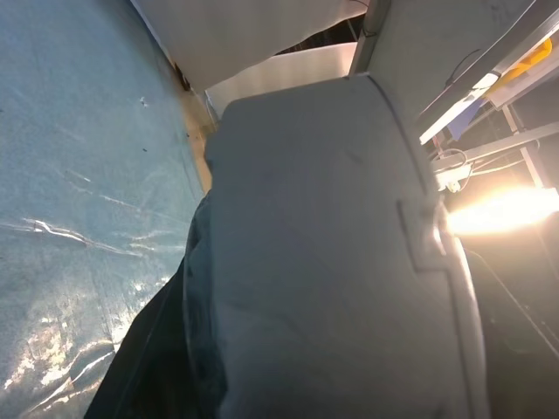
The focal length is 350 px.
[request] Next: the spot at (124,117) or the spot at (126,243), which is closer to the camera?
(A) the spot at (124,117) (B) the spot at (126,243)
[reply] B
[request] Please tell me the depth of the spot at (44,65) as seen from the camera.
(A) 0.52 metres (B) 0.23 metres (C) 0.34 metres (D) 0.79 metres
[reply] B
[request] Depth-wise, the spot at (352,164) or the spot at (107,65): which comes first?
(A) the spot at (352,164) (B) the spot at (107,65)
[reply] A
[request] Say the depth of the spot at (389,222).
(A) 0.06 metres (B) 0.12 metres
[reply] A
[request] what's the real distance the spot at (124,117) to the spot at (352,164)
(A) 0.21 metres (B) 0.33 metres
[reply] B
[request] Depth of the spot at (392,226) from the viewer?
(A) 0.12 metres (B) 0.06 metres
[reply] B
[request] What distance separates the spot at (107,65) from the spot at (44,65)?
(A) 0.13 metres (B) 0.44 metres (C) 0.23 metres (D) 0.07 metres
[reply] A
